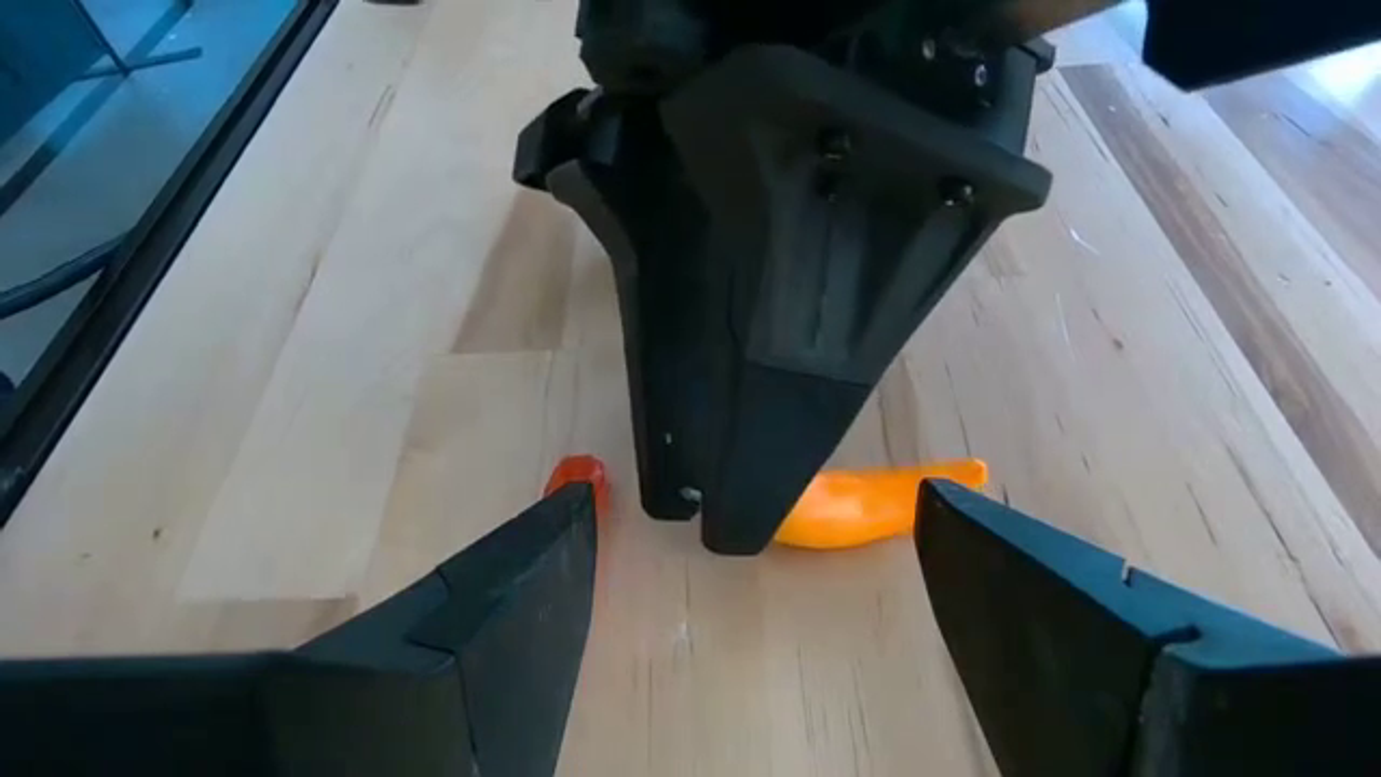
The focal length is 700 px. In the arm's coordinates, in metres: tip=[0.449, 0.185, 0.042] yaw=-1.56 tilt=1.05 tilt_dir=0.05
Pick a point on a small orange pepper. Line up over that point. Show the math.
Small orange pepper: pixel (855, 506)
Going straight down, the gripper lands at: (771, 623)
Offset right in the picture ≈ 0.019 m
Offset up in the picture ≈ 0.022 m
Picture right, in the arm's axes = (cos(yaw), sin(yaw)) = (cos(-1.56), sin(-1.56)) = (0.011, -1.000)
Picture up, in the arm's axes = (-sin(yaw), cos(yaw)) = (1.000, 0.011)
Move = offset right × picture right + offset up × picture up = 0.019 × (0.011, -1.000) + 0.022 × (1.000, 0.011) = (0.022, -0.019) m
New position = tip + move = (0.449, 0.185) + (0.022, -0.019) = (0.471, 0.166) m
Length of the move = √(0.022² + (-0.019)²) = 0.029 m
Already lined up (within 0.02 m)? 0.029 ≥ 0.02, so no
